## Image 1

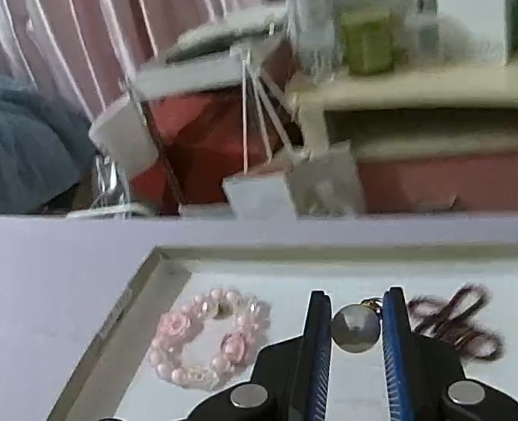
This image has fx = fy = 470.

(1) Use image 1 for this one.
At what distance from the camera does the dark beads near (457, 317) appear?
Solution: 0.275 m
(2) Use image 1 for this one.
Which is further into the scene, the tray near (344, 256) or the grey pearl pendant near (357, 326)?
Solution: the tray
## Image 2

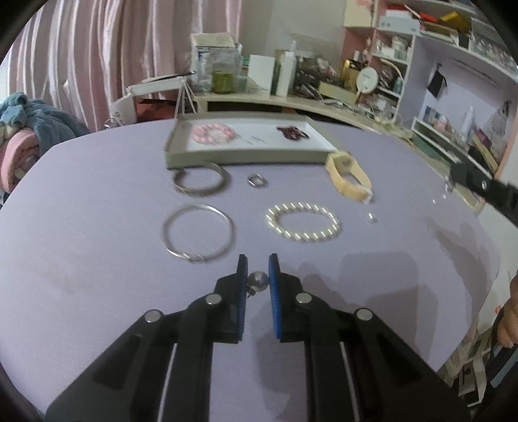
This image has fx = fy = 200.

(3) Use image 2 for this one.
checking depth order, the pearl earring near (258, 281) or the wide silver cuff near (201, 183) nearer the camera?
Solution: the pearl earring
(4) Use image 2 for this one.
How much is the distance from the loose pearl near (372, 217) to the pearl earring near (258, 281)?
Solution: 0.191 m
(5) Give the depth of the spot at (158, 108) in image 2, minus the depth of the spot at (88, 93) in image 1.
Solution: -0.507 m
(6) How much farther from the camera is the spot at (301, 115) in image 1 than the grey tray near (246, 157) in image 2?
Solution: 0.402 m
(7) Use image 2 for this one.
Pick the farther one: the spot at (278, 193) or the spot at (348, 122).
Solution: the spot at (348, 122)
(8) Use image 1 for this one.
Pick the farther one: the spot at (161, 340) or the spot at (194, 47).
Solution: the spot at (194, 47)
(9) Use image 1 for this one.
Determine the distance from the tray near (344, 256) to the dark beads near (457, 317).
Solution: 0.096 m
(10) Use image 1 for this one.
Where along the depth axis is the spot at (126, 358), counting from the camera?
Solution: 0.333 m
